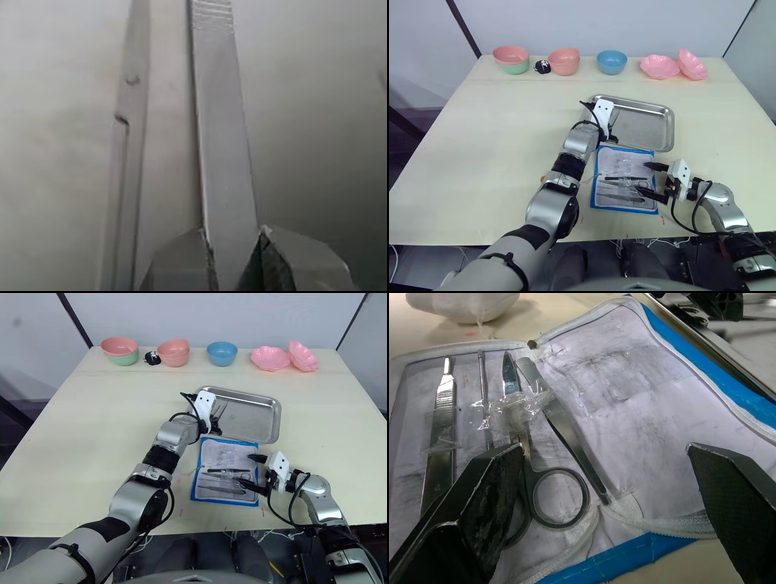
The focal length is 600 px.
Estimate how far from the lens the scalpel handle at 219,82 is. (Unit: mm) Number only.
124
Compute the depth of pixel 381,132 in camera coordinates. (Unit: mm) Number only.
134
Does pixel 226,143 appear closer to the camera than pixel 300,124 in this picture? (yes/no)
yes
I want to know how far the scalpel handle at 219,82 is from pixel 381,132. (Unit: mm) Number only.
39
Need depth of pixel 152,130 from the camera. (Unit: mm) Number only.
130
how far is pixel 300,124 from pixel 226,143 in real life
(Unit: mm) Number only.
28
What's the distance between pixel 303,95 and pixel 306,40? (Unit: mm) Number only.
17
